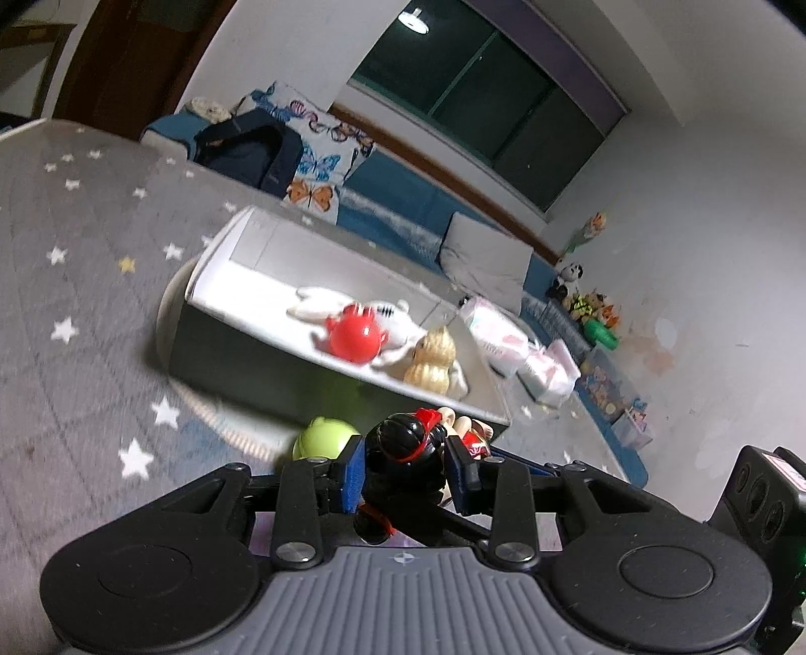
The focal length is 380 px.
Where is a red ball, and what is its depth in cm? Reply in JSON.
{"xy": [355, 340], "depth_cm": 33.9}
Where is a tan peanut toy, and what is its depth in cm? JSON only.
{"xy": [433, 361], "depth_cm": 37.0}
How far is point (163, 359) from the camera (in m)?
0.239
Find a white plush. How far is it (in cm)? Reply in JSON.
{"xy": [388, 318], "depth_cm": 39.0}
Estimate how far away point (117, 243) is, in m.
0.279
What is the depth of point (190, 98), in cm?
137.7
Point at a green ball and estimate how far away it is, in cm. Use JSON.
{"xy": [325, 439], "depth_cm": 22.9}
